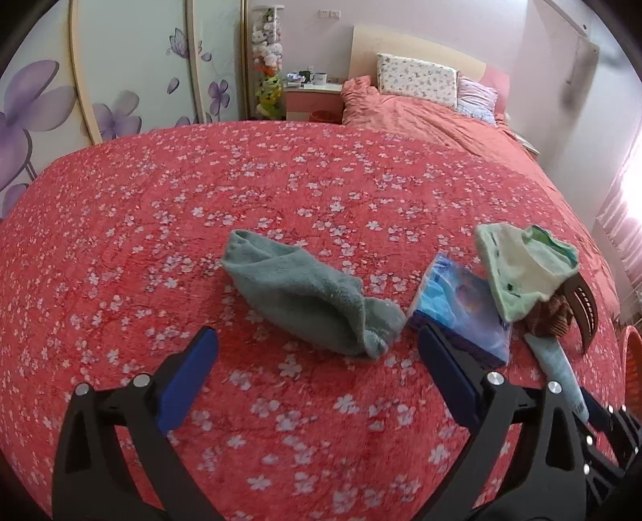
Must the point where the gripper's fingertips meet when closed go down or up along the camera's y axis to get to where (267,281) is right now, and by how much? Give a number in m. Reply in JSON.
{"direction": "up", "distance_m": 0.026}

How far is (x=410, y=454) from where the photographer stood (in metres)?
0.093

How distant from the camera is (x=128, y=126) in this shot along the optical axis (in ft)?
2.164

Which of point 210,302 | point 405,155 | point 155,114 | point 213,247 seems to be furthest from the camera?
point 155,114

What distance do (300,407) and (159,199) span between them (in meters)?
0.217

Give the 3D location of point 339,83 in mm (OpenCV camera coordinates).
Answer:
(164, -1468, 1635)

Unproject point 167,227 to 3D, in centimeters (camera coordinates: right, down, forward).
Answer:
(-12.6, -2.9, 17.6)

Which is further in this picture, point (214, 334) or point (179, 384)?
point (214, 334)

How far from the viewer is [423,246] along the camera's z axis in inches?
7.19

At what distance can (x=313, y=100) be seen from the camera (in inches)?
60.03

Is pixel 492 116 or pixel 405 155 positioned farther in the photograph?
pixel 492 116

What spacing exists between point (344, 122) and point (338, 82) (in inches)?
34.63

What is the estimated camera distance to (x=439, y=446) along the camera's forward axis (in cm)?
9.5

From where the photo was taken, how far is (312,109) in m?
1.583

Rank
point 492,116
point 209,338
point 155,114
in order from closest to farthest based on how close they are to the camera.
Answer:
point 209,338 < point 155,114 < point 492,116

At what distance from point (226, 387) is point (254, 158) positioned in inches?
8.83

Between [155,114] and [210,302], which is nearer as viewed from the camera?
[210,302]

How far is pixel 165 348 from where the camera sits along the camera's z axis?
4.65 inches

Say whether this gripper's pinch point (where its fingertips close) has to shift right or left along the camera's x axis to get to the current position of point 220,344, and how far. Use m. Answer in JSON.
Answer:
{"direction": "left", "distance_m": 0.055}

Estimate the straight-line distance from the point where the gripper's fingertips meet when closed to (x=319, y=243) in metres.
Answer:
0.066

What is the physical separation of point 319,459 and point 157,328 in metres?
0.119

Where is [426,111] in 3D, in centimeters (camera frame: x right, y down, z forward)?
(70.3, -99.3, 129.2)

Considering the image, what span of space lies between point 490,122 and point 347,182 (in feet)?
6.981

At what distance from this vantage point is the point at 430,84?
1.372 m

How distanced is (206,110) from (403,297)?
5.345 feet

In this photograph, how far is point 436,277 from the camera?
0.140 metres

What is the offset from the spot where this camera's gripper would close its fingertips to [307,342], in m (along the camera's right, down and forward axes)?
(-0.006, 0.010, 0.000)
